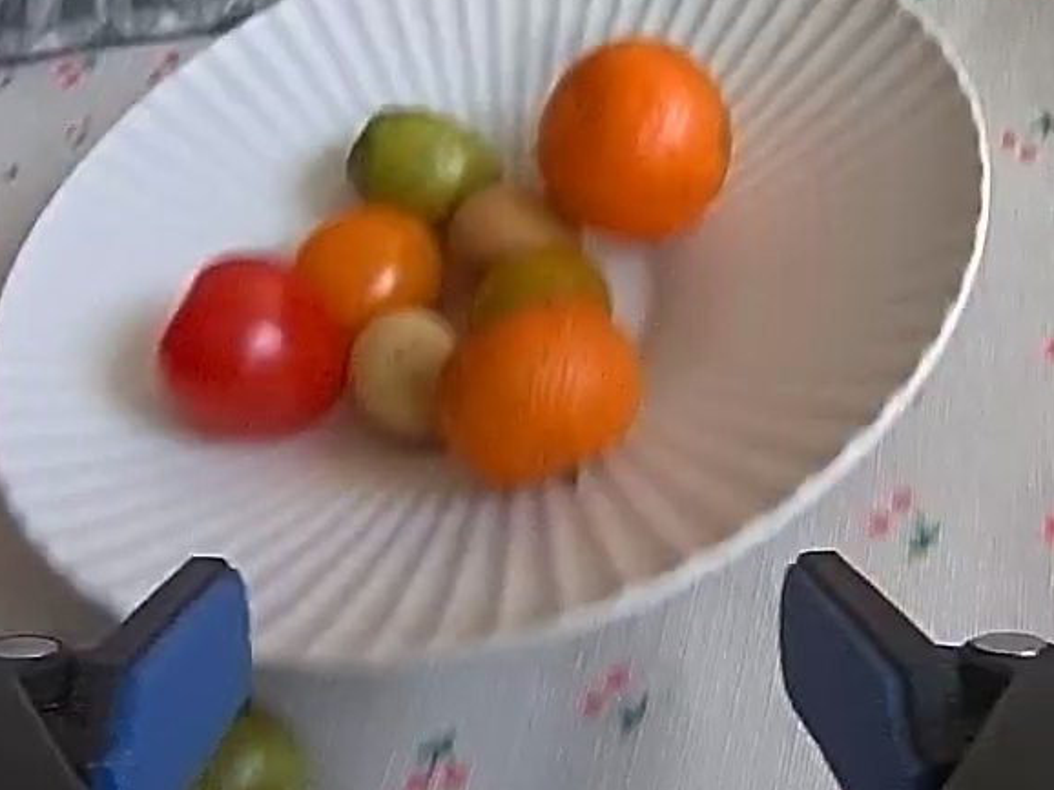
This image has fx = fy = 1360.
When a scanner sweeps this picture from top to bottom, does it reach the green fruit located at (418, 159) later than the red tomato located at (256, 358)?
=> no
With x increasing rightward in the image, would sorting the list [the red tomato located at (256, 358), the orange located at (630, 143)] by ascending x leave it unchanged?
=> yes
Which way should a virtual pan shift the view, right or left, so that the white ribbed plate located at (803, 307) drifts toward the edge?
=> left
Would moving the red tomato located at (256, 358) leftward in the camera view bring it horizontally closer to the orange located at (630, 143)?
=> no
